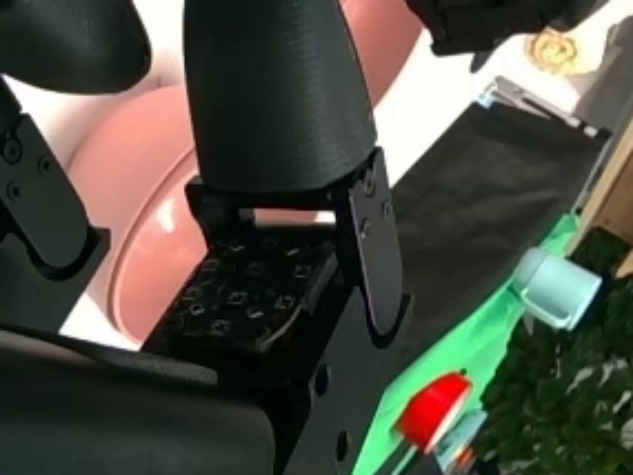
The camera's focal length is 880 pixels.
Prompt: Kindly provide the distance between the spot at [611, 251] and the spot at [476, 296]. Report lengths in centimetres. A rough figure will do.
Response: 144 cm

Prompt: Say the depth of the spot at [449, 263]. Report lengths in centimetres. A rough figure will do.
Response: 103 cm

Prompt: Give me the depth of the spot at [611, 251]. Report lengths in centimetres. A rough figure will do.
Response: 233 cm

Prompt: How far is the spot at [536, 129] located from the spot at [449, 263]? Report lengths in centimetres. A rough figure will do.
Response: 23 cm

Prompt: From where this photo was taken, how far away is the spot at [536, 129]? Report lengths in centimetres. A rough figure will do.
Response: 112 cm

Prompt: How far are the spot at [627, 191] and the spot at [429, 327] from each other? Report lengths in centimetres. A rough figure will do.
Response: 125 cm

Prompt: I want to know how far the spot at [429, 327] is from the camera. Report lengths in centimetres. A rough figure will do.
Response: 98 cm

